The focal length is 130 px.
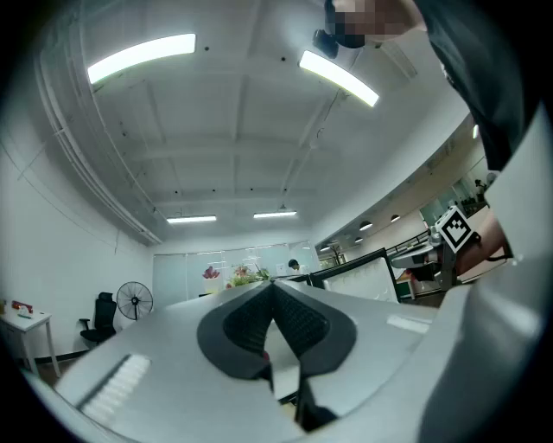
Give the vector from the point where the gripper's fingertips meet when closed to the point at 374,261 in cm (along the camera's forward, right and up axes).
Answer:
(43.9, 49.4, -15.8)

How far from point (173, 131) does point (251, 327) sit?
3064 millimetres

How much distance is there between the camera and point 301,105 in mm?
1892

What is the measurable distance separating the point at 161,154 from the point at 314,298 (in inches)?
133.32

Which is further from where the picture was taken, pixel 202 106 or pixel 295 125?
pixel 295 125

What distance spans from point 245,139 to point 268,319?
285.4 centimetres

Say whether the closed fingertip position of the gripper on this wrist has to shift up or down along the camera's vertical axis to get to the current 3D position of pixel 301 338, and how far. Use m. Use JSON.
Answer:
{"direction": "down", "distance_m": 0.029}

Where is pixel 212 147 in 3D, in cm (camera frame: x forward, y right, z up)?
(231.7, -129.0, 148.5)

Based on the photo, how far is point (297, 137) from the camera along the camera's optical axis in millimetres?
2457

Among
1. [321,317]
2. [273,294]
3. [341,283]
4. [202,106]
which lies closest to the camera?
[321,317]

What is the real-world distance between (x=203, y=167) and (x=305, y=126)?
7.783 feet

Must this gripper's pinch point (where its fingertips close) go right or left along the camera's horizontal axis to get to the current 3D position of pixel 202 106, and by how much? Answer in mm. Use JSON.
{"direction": "left", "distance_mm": 1232}

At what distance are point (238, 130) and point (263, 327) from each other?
2.79 meters

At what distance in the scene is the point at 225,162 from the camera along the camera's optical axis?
2.68 metres

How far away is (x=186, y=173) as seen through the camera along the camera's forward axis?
2.61 meters

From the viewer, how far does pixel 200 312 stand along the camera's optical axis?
60mm

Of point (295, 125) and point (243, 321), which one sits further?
point (295, 125)

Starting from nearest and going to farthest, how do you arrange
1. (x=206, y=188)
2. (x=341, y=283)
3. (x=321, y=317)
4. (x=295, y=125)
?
(x=321, y=317), (x=341, y=283), (x=295, y=125), (x=206, y=188)

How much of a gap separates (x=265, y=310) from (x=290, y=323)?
0.91 inches

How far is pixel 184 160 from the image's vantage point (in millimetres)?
2342

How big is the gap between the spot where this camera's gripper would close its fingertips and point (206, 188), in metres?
3.64

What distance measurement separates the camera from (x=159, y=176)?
2.41 metres

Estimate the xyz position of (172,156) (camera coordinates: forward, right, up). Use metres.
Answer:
(2.156, -2.158, 1.342)

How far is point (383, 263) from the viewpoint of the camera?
550 mm

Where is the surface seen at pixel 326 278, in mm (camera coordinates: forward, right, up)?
(485, 208, -237)

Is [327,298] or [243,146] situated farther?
[243,146]

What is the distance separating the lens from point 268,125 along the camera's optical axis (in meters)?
2.16
